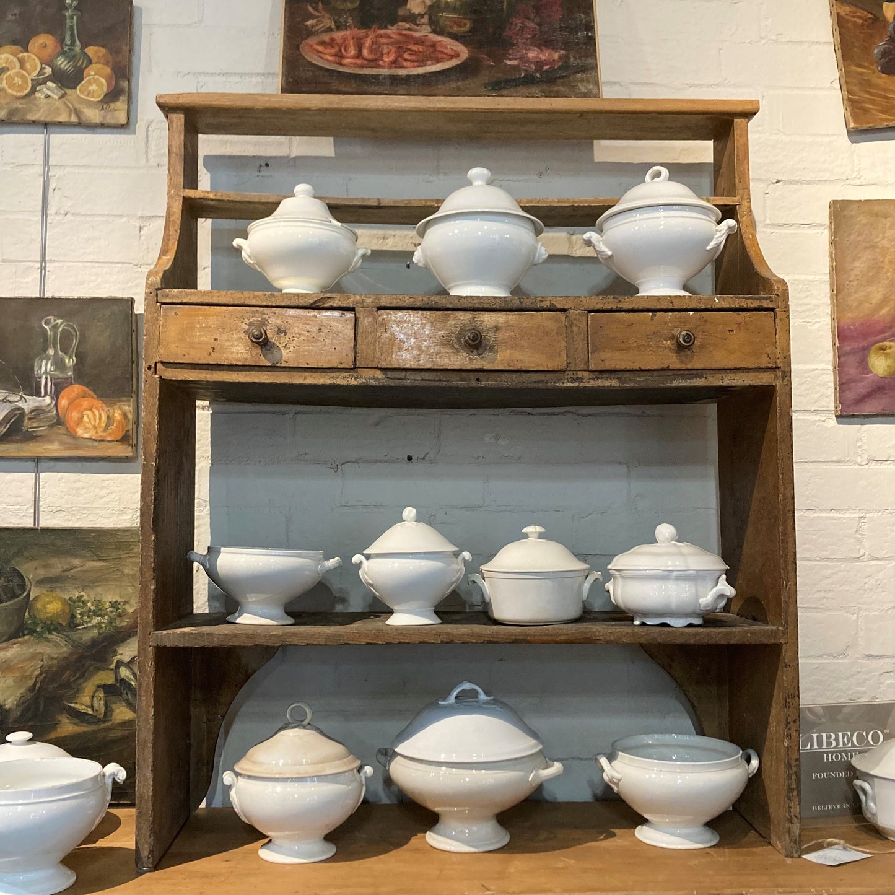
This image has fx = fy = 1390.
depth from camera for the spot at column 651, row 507 Around 3.06 m.
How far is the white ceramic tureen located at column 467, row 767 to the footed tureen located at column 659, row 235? My estimate is 1.09 m.
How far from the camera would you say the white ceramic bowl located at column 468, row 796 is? Roughly 2.62 m from the viewpoint.
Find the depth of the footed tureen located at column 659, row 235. 2.72 m.
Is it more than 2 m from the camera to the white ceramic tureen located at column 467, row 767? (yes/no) yes
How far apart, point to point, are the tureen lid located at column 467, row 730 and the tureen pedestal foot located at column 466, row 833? roughly 0.20 m
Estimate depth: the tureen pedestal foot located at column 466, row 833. Maybe 2.67 m.
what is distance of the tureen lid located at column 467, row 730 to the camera Maybe 2.66 m.
